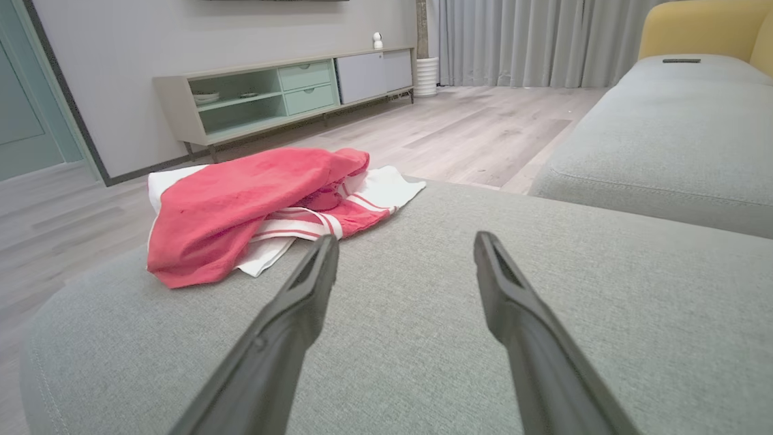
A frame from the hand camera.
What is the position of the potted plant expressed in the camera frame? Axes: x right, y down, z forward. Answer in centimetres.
(25.2, -155.8, 338.3)
